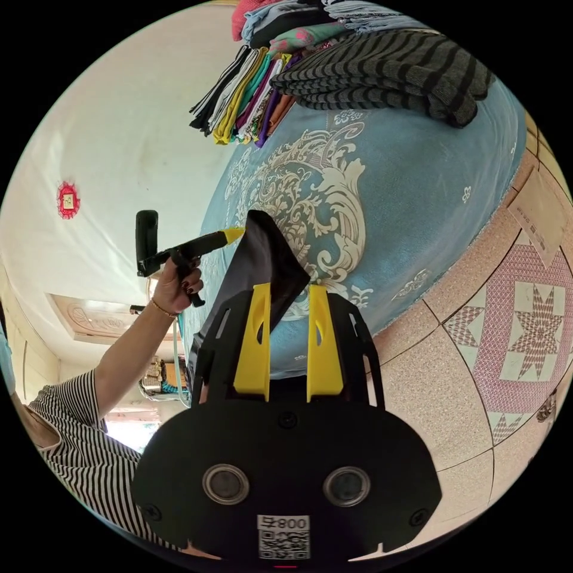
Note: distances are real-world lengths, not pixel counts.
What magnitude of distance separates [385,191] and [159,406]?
14.702ft

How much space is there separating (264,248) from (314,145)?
260 millimetres

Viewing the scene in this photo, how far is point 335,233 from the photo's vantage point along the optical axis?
0.793ft

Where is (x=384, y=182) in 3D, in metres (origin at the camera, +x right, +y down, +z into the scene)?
(0.131, -0.147, 0.178)

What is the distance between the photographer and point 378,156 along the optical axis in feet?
0.57

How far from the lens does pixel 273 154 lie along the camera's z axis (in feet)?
1.36

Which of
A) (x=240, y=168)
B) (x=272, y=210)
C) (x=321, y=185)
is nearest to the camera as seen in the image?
(x=321, y=185)

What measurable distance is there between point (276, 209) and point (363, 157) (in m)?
0.23

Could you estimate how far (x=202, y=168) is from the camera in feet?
2.75

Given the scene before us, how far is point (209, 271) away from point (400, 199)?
0.84 m

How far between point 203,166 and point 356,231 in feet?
3.77

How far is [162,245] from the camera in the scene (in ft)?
3.91

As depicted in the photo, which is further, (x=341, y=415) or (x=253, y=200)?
(x=253, y=200)

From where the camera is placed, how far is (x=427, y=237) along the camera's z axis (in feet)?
0.63

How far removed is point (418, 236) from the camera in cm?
19.2

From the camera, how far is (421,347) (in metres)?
0.67

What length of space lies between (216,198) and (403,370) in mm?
1514

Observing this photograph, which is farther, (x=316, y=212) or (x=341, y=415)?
(x=316, y=212)

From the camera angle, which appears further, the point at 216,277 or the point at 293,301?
the point at 216,277

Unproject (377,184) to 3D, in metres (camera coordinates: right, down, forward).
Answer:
(0.124, -0.147, 0.185)

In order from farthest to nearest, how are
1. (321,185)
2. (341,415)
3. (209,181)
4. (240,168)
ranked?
(209,181)
(240,168)
(321,185)
(341,415)

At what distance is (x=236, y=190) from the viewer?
0.63 metres

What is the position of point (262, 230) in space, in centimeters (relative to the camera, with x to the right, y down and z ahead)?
(-5.0, -11.6, 31.1)
